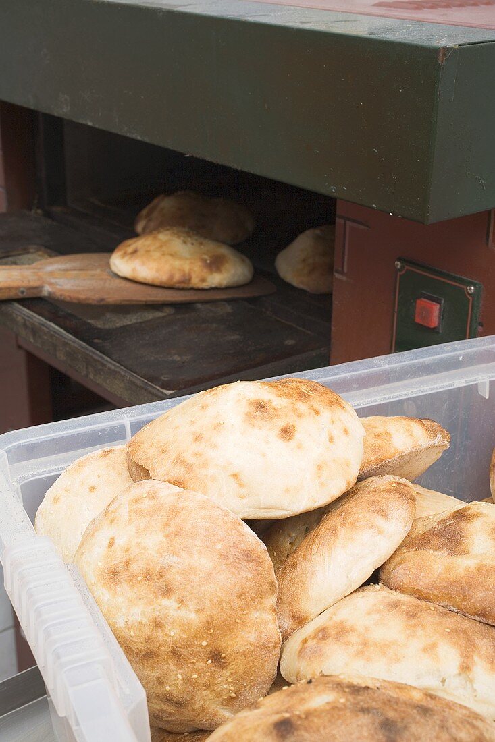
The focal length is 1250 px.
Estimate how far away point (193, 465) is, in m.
1.005
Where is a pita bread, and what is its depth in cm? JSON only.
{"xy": [184, 601], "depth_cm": 94.4}
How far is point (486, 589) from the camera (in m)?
0.982
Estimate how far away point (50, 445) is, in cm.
112.1
